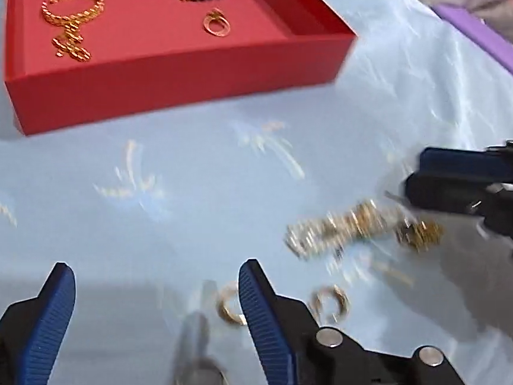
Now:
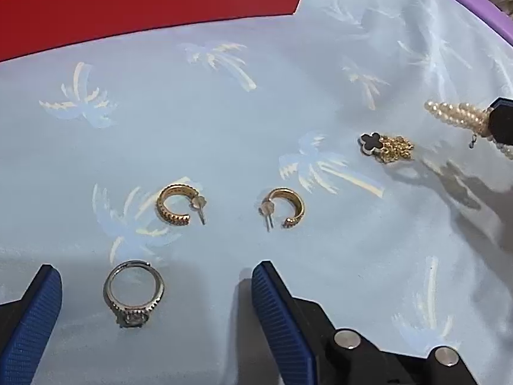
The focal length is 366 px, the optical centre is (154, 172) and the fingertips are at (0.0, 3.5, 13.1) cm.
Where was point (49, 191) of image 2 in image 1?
[114, 289]
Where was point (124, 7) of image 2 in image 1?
[175, 84]
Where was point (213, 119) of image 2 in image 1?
[265, 212]
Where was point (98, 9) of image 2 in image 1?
[150, 85]
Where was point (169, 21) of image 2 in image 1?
[215, 95]
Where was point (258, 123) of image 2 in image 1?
[306, 215]
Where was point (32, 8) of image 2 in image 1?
[82, 84]
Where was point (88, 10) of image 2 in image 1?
[139, 86]
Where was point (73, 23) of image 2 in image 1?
[122, 98]
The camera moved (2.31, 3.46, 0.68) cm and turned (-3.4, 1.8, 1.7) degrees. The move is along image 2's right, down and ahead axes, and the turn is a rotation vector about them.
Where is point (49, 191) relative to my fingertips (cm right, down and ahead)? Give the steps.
In image 1: (114, 289)
Lens distortion: small
With the camera's turn undone = (114, 289) rotated by (3.4, -1.8, -1.7) degrees = (106, 267)
Parallax in y = 267 - 191 = 76 px
Pixels from centre = 267 - 172 = 95 px
Depth = (focal length * move down - pixels from centre * move ahead) / parallax = (366 * 3.46 - 95 * 0.68) / 76 = (1266.36 - 64.6) / 76 = 1201.76 / 76 = 15.8 cm
Right of the camera: about -4.7 cm
Down from the camera: about 0.9 cm
From the fingertips = (right, down, depth) - fingertips = (-4.7, 0.9, 15.8) - (0.0, 3.5, 13.1) = (-4.7, -2.6, 2.7) cm
Is that point where the fingertips would close? no
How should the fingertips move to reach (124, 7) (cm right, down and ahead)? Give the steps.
In image 1: (175, 84)
Lens distortion: too large to triangulate
Depth by eye: about 21.0 cm
Right of the camera: about -1.9 cm
Down from the camera: about -10.2 cm
From the fingertips = (right, down, depth) - fingertips = (-1.9, -10.2, 21.0) - (0.0, 3.5, 13.1) = (-1.9, -13.7, 7.9) cm
Is that point where the fingertips would close? no
